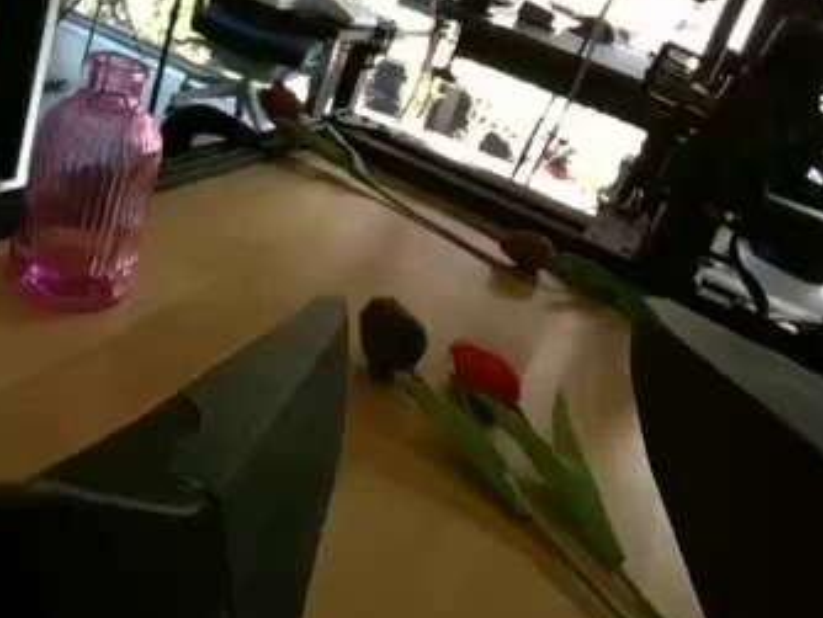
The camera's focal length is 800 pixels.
Query: Sliding the pink vase straight sideways out of the frame, which way is the longer trip, left or right?
Result: right
Query: To centre the pink vase in a zoomed-in view, which direction should the view window pan, left or right?
Result: left
